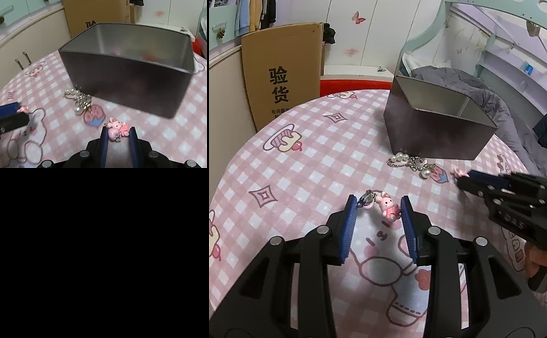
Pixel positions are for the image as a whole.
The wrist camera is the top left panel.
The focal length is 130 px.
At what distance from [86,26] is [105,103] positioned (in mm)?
877

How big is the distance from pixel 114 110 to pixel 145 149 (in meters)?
0.07

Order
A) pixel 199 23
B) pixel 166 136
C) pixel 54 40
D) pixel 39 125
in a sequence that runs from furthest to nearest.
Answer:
pixel 199 23 > pixel 54 40 > pixel 39 125 > pixel 166 136

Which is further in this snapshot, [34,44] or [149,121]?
[34,44]

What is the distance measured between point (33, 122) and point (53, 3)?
3.465 ft

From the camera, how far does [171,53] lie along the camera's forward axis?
0.530 ft

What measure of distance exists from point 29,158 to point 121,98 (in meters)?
0.14

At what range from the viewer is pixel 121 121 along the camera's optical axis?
0.434 feet

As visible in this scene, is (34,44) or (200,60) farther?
(34,44)

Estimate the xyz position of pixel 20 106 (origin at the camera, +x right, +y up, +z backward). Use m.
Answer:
(-0.122, -0.028, -0.151)

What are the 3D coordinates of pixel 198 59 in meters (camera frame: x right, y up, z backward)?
(0.178, 0.055, -0.186)

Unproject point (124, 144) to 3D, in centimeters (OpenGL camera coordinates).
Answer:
(2.0, -5.9, -11.3)

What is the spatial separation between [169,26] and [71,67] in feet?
4.69

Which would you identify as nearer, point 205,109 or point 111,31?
point 205,109

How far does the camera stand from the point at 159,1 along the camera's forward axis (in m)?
1.08

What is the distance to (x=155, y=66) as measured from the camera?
8.9cm

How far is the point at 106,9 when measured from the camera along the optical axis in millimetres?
738

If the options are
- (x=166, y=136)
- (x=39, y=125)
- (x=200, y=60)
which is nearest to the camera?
(x=166, y=136)

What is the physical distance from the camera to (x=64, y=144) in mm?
123

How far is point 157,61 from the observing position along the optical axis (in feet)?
0.60

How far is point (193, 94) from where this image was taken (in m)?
0.14

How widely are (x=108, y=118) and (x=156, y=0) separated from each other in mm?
1484

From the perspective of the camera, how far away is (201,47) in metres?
0.99
